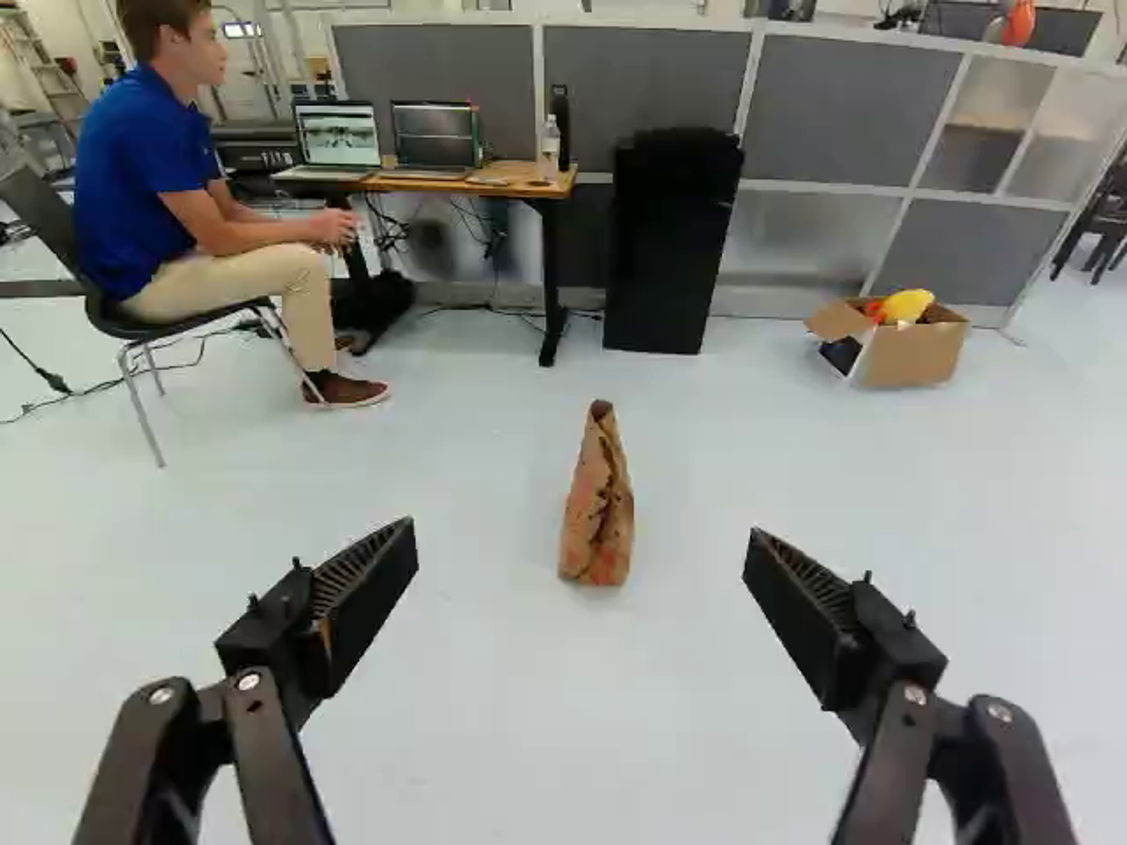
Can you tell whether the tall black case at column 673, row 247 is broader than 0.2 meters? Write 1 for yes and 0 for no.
1

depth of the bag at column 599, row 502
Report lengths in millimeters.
919 millimeters

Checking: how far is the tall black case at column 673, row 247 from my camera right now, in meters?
1.657 meters

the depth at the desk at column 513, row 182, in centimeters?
140.5 centimeters

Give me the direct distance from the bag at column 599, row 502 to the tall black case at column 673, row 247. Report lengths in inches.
47.4 inches

